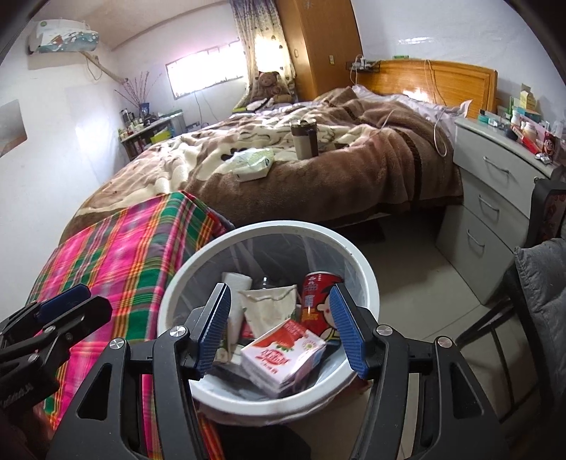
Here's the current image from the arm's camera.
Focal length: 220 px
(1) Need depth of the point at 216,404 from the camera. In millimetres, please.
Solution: Somewhere near 129 mm.
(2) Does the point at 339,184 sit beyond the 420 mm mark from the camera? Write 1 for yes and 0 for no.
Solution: 1
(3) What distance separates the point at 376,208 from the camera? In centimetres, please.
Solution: The camera is 62.6 cm from the point at 376,208.
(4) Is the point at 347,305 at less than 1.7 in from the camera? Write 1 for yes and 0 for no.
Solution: 0
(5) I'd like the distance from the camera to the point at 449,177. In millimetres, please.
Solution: Roughly 554 mm from the viewpoint.
